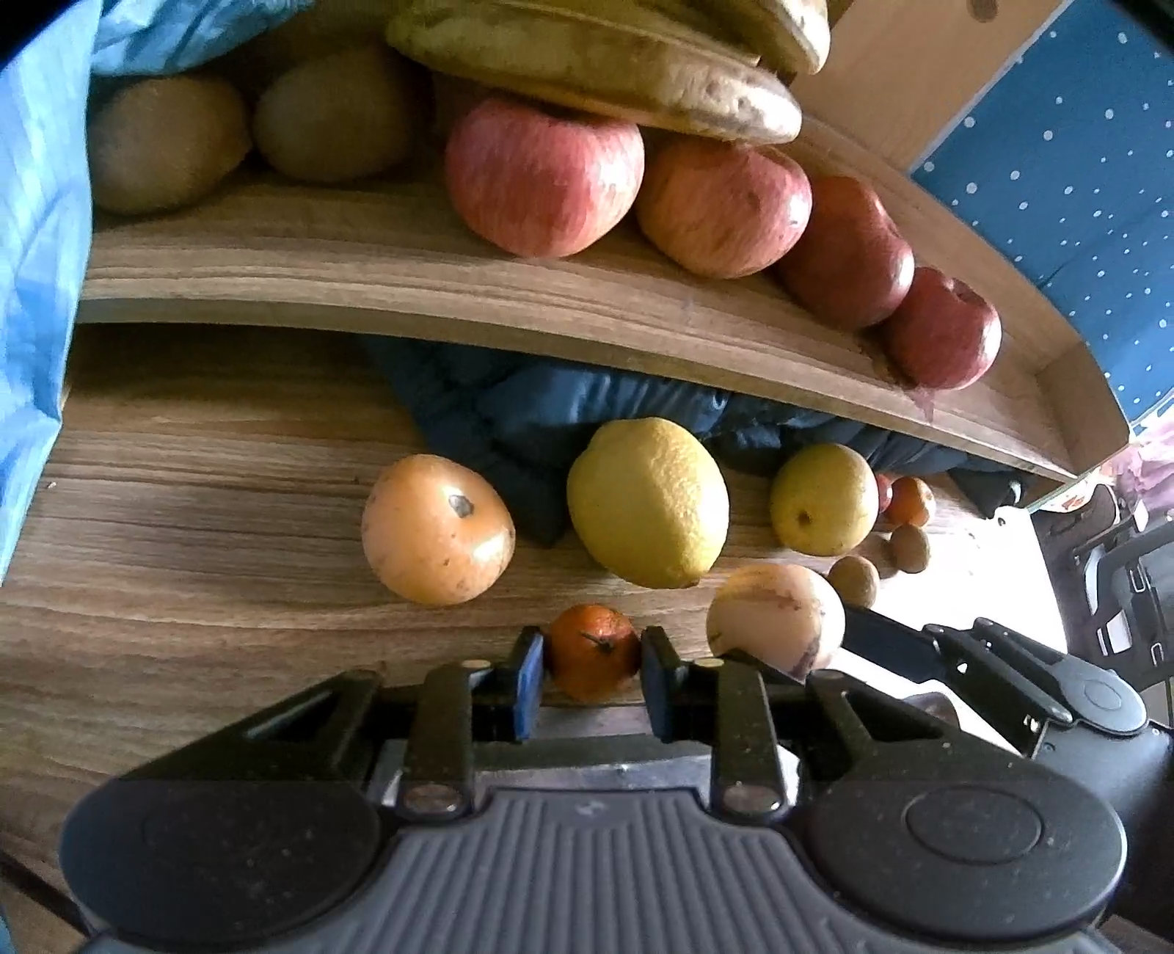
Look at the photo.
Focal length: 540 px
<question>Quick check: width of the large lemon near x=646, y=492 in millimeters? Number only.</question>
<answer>58</answer>
